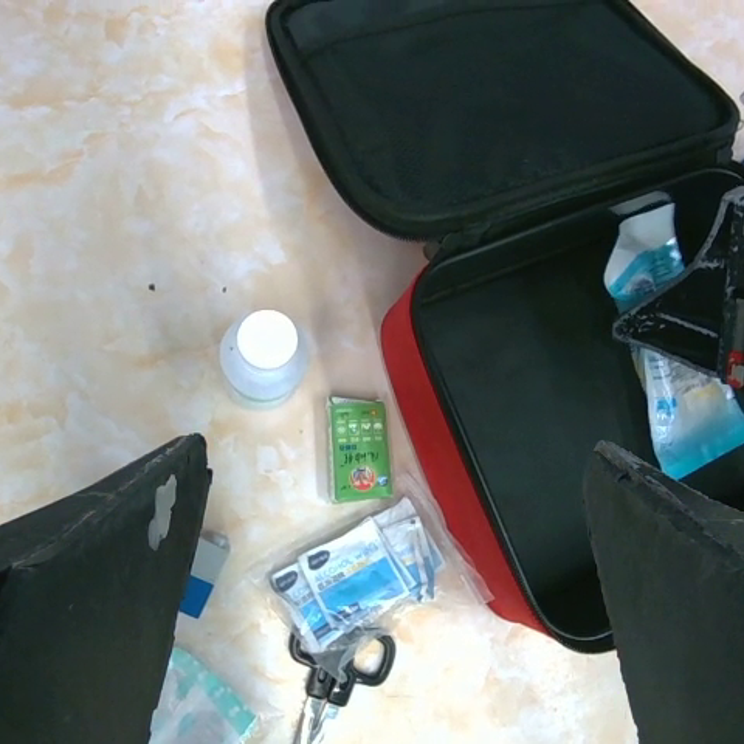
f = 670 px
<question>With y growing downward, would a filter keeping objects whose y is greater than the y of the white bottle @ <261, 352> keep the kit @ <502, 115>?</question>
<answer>no</answer>
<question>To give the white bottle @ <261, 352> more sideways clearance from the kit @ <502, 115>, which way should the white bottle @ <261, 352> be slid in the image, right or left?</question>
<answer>left</answer>
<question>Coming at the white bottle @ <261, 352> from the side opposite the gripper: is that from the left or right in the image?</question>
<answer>left</answer>
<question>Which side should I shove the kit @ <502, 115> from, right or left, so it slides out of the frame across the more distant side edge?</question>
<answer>right</answer>
